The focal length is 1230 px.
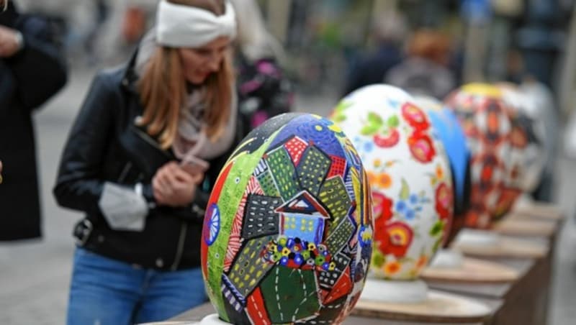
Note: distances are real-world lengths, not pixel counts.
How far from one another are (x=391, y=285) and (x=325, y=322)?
1344 millimetres

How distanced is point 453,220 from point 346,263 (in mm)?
2196

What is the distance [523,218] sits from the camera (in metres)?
8.28

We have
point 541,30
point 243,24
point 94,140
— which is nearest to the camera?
point 94,140

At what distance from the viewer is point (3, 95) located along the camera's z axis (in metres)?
4.59

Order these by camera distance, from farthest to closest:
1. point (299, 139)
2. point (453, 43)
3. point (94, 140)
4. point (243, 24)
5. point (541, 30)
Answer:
point (453, 43) > point (541, 30) > point (243, 24) > point (94, 140) > point (299, 139)

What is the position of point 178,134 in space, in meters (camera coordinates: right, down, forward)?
(-0.39, -0.10, 4.33)

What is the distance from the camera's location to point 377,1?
3884 centimetres

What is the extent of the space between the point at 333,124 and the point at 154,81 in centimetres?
102

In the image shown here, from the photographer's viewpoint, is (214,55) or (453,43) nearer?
(214,55)

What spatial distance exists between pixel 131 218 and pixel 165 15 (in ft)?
2.33

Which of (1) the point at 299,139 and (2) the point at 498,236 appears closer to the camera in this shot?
(1) the point at 299,139

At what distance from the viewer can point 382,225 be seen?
4.63 m

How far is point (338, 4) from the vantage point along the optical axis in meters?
39.9

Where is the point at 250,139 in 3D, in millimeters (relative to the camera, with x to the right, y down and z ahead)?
(-104, -64, 3381)

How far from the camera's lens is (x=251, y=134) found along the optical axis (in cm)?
340

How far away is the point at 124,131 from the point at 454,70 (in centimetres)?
990

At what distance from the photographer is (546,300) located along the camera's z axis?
7477 mm

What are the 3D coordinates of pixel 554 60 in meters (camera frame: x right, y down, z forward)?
(2.80, -1.07, 12.94)

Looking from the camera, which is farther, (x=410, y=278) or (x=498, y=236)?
(x=498, y=236)

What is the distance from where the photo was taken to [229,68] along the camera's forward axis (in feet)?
14.5

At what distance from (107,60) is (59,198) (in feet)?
84.8

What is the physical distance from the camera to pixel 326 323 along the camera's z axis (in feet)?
11.0
